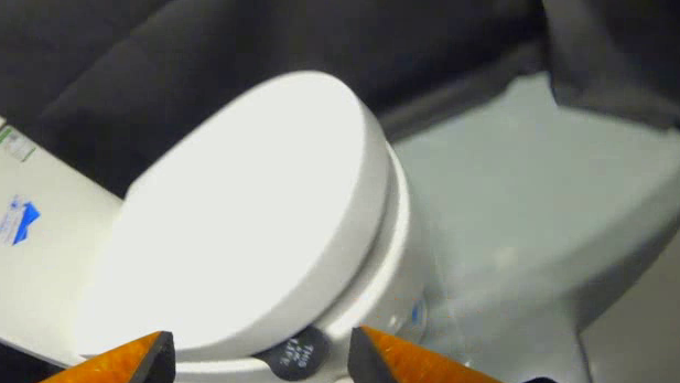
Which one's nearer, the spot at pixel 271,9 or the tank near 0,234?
tank near 0,234
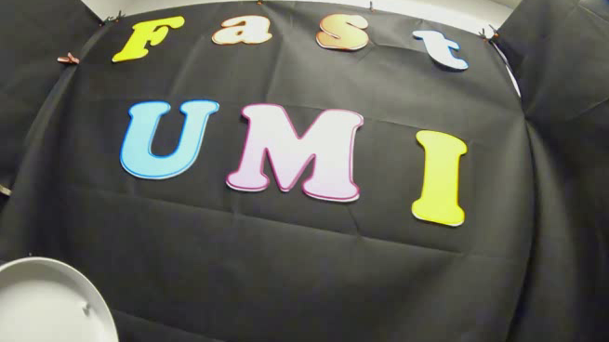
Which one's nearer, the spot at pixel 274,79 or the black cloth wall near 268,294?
black cloth wall near 268,294
